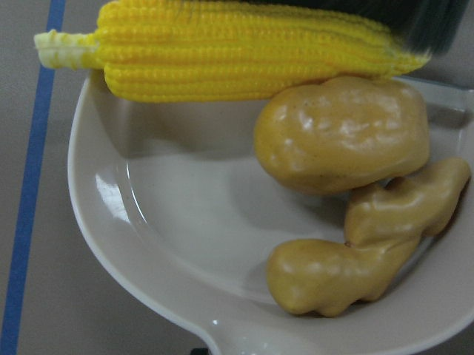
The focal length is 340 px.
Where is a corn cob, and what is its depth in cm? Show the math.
Location: (161, 51)
Endpoints: (38, 51), (404, 51)
Span in the image = 404 - 38 = 366 px
Physical span ≈ 18.8 cm
Distance = focal length * physical span / span in the image = 340 * 18.8 / 366 = 17.5 cm
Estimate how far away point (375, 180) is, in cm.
17.1
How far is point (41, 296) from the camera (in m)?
0.20
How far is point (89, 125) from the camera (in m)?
0.19
